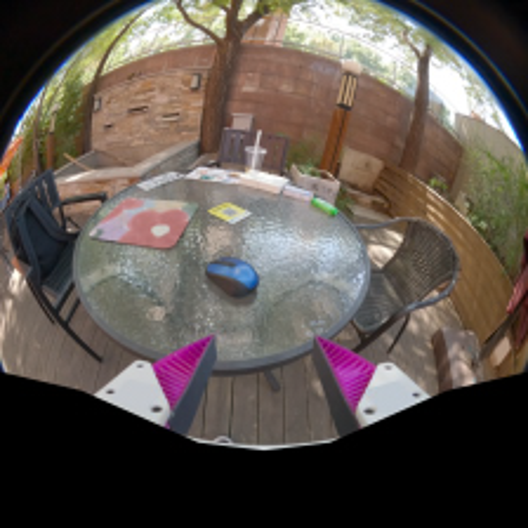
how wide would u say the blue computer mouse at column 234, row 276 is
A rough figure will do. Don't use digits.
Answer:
two inches
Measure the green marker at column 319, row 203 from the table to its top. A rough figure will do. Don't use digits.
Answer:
one inch
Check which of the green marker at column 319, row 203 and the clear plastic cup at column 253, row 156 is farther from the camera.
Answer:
the clear plastic cup
